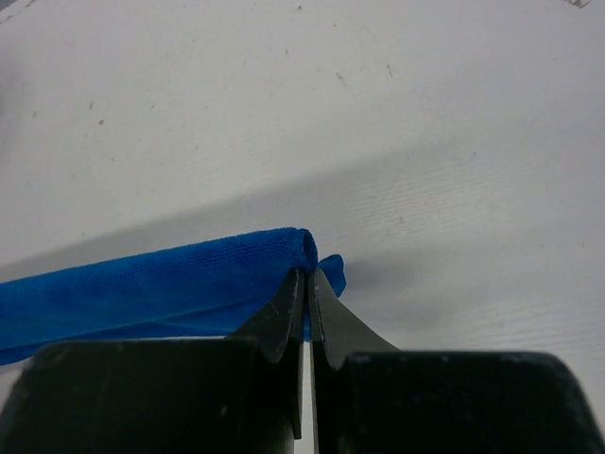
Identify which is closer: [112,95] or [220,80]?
[220,80]

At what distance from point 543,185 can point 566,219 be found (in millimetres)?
29

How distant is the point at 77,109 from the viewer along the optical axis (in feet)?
1.38

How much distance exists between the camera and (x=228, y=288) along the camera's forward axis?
0.16 m

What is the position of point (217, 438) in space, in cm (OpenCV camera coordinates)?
(-0.7, 1.6, 2.9)

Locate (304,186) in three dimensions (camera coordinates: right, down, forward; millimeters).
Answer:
(-5, -40, 325)

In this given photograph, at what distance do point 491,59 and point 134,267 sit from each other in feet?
0.94

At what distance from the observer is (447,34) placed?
0.963ft

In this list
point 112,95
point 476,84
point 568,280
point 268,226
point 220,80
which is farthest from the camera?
point 112,95

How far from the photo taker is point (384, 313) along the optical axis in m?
0.30

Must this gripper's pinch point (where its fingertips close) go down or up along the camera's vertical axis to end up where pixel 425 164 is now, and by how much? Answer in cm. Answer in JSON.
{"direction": "up", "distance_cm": 7.2}

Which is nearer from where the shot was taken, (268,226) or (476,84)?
(476,84)

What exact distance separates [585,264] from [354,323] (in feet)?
0.80

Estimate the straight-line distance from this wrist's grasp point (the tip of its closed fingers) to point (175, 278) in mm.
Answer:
57

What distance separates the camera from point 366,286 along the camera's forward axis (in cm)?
30.2

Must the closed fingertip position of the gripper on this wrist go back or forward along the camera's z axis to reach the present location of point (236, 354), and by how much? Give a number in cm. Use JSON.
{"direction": "back", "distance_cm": 11.5}

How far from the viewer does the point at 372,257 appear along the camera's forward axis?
30.2 cm

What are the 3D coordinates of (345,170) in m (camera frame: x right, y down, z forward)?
(0.030, -0.052, 0.314)

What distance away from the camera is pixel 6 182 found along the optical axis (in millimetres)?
452

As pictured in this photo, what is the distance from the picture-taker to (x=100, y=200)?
1.314ft

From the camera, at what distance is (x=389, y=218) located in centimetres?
29.9

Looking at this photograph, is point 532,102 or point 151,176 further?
point 151,176

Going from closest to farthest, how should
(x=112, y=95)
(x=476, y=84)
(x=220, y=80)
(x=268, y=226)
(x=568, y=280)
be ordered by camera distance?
(x=568, y=280) < (x=476, y=84) < (x=268, y=226) < (x=220, y=80) < (x=112, y=95)

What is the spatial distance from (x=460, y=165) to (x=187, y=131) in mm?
257

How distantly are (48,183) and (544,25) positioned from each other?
51.2cm

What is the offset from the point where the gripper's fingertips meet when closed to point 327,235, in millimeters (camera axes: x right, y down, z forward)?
(16, -15, 166)
